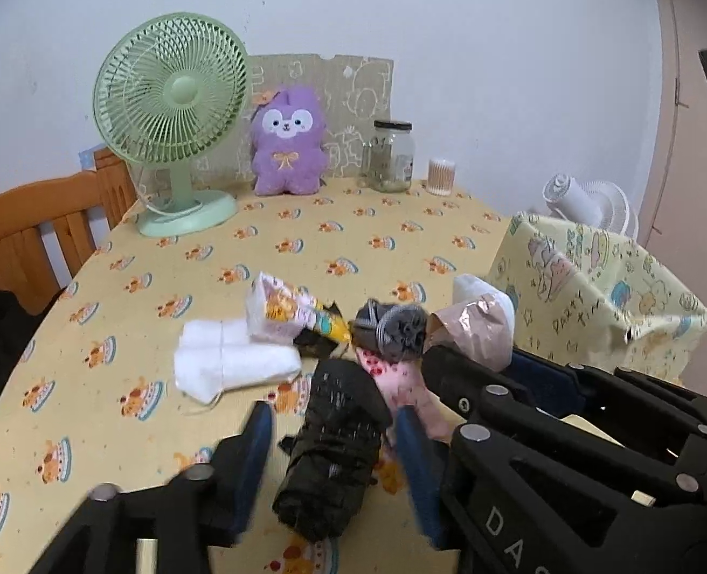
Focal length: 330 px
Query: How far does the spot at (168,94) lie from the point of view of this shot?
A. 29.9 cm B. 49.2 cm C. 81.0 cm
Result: A
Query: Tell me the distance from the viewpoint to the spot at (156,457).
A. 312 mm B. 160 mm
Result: B
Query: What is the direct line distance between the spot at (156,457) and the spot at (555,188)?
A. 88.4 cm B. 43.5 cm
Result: A
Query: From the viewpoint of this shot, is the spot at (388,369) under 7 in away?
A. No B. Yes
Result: A
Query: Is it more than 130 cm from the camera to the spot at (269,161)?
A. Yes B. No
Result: B
